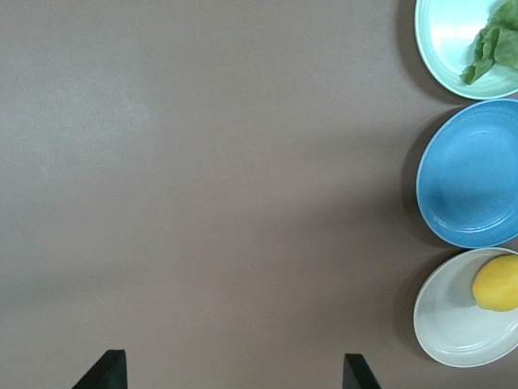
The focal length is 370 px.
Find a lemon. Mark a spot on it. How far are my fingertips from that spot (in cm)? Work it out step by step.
Where the fingertips would meet: pixel (235, 371), depth ≈ 16.4 cm
Lemon: pixel (503, 282), depth ≈ 49.5 cm
Forward = object depth - fingertip depth = 49.5 - 16.4 = 33.1 cm
Right of the fingertips ≈ 34.2 cm
Down from the fingertips ≈ 0.6 cm
Straight-line distance = √(forward² + right² + down²) = √(33.1² + 34.2² + 0.6²) = 47.6 cm
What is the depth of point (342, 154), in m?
0.484
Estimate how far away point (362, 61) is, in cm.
45.3
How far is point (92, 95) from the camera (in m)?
0.442
